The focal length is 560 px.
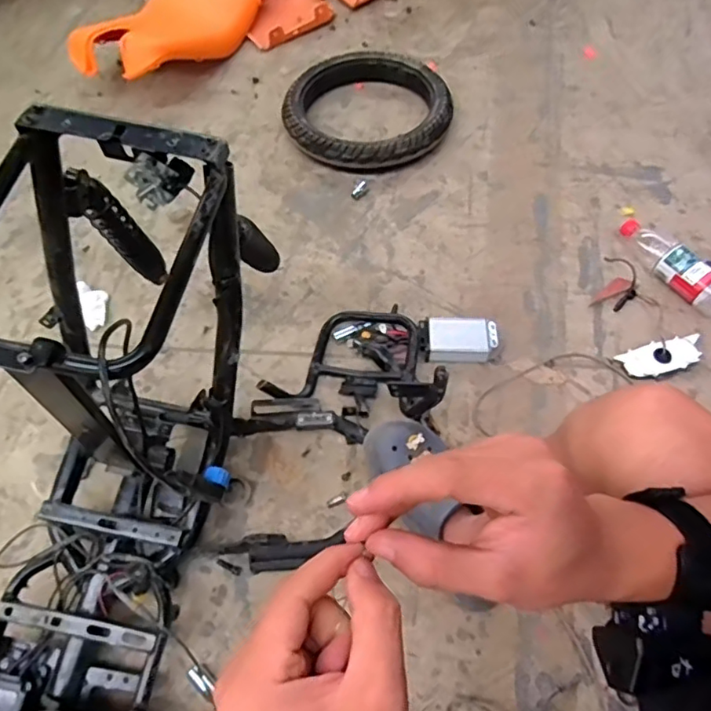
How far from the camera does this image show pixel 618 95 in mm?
1271

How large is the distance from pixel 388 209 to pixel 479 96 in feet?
1.397

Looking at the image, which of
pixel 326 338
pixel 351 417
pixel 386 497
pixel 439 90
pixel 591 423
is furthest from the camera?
pixel 439 90

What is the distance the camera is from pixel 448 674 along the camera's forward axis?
704 mm

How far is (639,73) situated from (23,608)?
62.71 inches

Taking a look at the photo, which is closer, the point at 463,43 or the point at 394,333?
the point at 394,333

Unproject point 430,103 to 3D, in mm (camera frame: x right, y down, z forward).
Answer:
(169, -567, 1252)

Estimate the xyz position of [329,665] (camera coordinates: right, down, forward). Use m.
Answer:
(-0.011, 0.131, 0.235)

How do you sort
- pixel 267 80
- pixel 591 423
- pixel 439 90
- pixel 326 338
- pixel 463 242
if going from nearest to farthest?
pixel 591 423
pixel 326 338
pixel 463 242
pixel 439 90
pixel 267 80

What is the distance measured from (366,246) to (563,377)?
42.7 cm

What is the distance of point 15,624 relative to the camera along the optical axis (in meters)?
0.692

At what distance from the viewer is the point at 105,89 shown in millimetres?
1345

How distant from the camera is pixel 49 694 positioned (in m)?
0.655

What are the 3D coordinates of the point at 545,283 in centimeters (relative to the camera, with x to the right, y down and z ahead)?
(34.5, -13.0, 100.8)

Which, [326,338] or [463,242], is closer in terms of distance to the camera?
[326,338]

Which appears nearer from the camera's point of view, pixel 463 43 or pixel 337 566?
pixel 337 566

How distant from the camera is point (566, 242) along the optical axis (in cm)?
105.4

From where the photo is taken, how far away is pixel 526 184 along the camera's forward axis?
1144mm

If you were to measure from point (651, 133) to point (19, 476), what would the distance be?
4.558ft

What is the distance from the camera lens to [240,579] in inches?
30.26

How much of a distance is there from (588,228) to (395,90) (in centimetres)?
56.5

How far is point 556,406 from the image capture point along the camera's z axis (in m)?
0.873

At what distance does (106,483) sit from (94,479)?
0.018 metres
